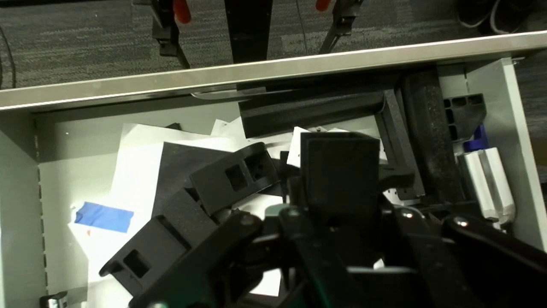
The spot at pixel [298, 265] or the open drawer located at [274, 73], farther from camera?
The open drawer located at [274, 73].
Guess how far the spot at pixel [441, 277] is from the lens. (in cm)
8.4 cm.
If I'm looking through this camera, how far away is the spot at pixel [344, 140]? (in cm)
14.4 cm.
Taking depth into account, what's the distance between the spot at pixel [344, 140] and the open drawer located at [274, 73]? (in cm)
16.2 cm.
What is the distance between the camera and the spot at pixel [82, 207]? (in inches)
13.1 in.
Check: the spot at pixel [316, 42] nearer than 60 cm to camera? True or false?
False.
